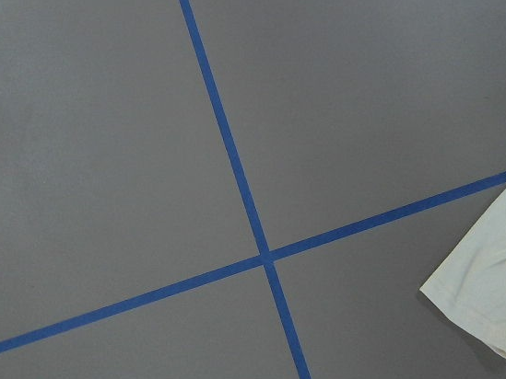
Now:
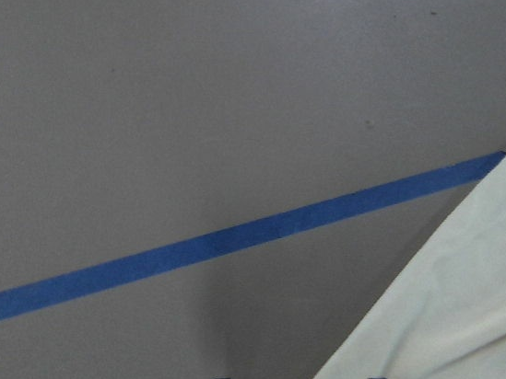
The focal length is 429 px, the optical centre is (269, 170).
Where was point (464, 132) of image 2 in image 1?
[504, 157]
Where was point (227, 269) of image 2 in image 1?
[395, 226]
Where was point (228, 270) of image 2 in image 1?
[395, 227]
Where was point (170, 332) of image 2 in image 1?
[374, 252]
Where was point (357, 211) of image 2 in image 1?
[451, 198]
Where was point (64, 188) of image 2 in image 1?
[324, 196]
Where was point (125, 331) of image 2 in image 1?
[357, 252]
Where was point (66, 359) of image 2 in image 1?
[336, 262]
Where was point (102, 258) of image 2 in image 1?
[343, 224]
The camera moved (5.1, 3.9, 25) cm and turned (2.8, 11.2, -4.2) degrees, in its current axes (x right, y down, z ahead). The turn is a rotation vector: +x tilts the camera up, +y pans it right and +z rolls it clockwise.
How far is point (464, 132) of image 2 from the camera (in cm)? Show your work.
Same point in image 1: (504, 157)
Lens distortion: small
Corrected for the turn = (504, 157) rotated by (-2.8, -11.2, 4.2) degrees = (404, 191)
Parallax in x = 404 - 464 = -60 px
Pixels from centre = 404 - 269 = 135 px
Depth = (focal length · move right - pixels from centre · move ahead) / parallax = (429 · 5.1 - 135 · 25) / (-60) = (2187.9 - 3375) / (-60) = -1187.1 / (-60) = 19.8 cm
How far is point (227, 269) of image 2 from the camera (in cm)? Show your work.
Same point in image 1: (395, 226)
Lens distortion: small
Corrected for the turn = (395, 226) rotated by (-2.8, -11.2, 4.2) degrees = (303, 251)
Parallax in x = 303 - 227 = 76 px
Pixels from centre = 303 - 269 = 34 px
Depth = (focal length · move right - pixels from centre · move ahead) / parallax = (429 · 5.1 - 34 · 25) / 76 = (2187.9 - 850) / 76 = 1337.9 / 76 = 17.6 cm
